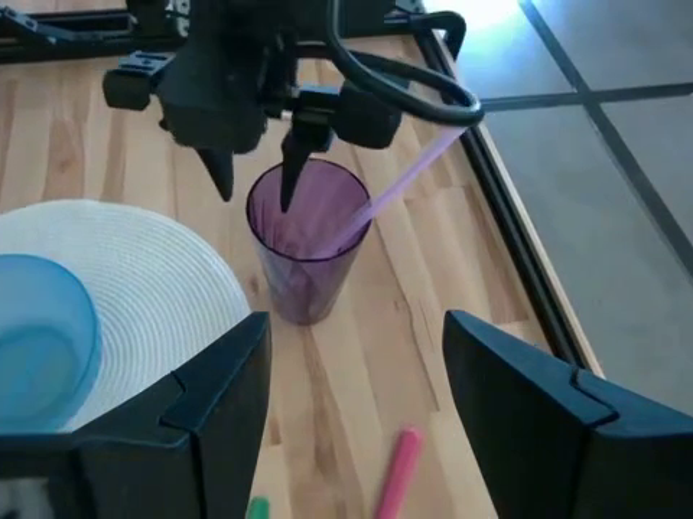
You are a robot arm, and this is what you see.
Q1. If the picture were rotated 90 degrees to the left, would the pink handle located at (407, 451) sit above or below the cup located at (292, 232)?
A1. above

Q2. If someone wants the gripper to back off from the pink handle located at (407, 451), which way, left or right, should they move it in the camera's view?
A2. left

